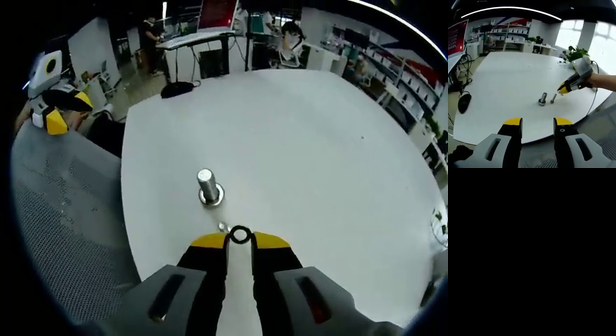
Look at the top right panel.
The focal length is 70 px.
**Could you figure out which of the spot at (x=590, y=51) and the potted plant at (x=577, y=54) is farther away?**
The spot at (x=590, y=51)

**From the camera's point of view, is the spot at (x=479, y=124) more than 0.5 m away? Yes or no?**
No

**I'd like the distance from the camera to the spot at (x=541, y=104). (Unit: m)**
About 0.339 m

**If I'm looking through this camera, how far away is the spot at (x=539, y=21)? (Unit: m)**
About 3.971 m

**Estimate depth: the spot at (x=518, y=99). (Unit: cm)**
About 35.4 cm

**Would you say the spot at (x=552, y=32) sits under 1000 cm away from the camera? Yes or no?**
Yes

